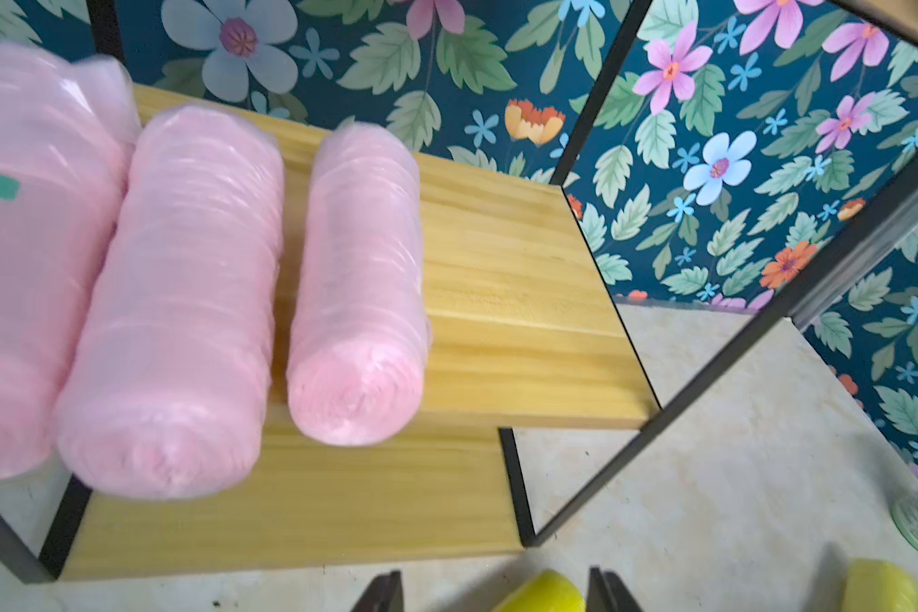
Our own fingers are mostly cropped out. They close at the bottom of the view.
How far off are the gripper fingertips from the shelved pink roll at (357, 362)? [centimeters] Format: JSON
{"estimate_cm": 7.4}
